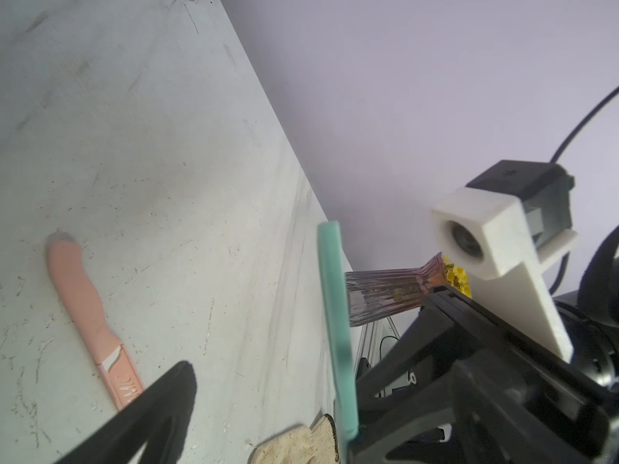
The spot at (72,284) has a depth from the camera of 0.199 m.
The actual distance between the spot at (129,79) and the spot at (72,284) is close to 0.202 m.
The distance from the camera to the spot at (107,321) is 0.219 m.
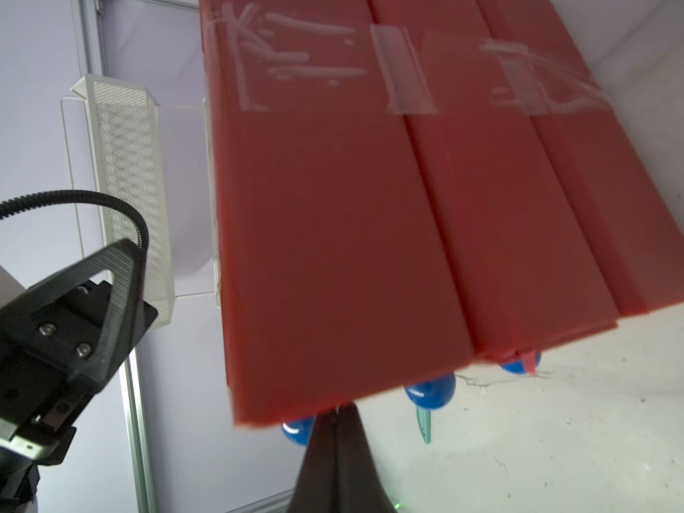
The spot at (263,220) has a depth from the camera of 0.084 m.
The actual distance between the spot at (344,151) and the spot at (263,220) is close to 0.033 m.
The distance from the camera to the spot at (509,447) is 0.277 m.
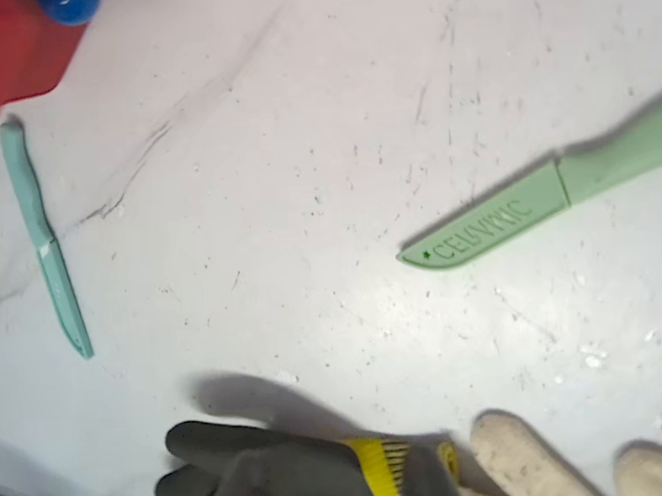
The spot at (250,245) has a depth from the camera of 0.331 m.
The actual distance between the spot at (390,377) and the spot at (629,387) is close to 0.115 m.
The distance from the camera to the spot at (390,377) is 0.317 m.
